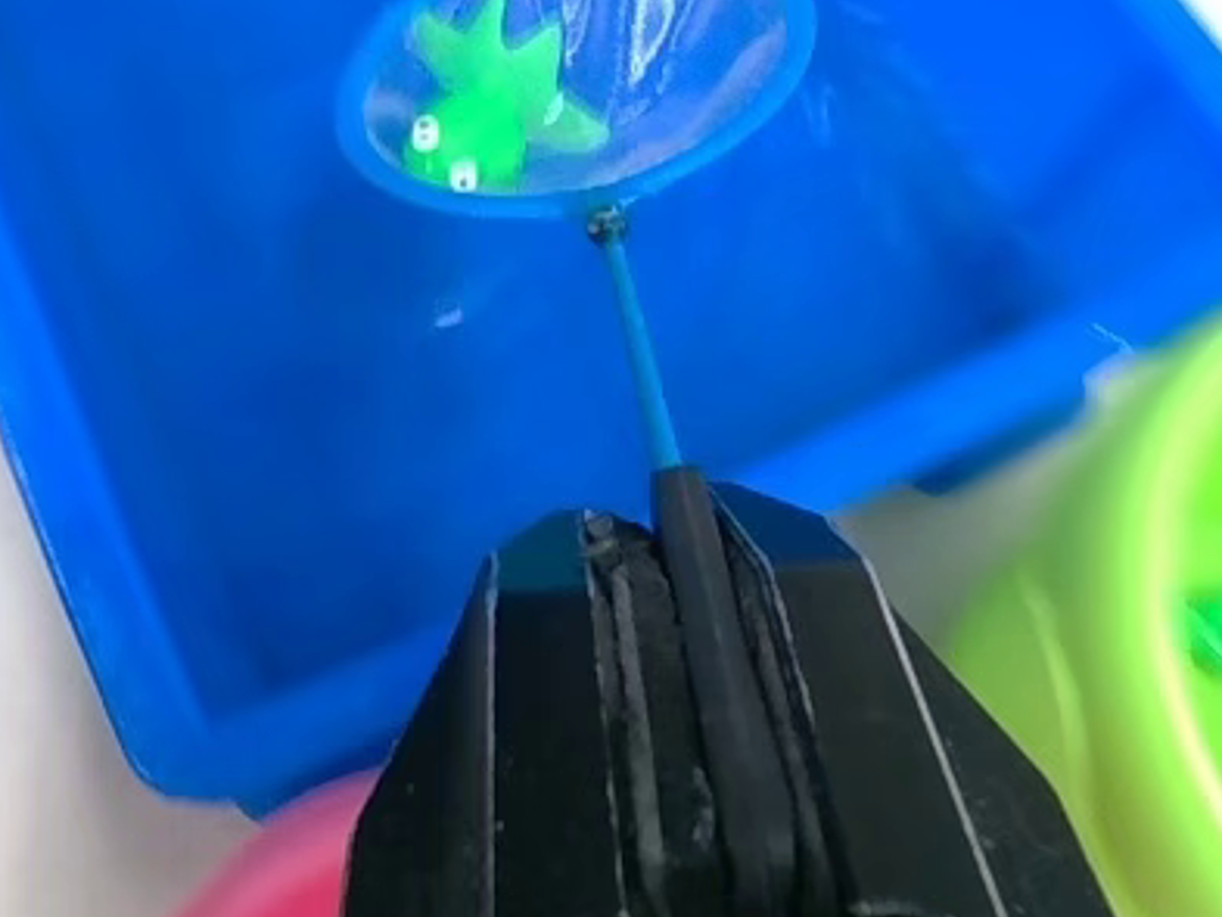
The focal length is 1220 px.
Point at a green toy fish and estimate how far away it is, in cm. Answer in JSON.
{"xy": [505, 101], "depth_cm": 19.3}
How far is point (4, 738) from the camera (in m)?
0.218
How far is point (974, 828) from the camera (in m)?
0.059
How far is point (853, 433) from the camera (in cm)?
17.8
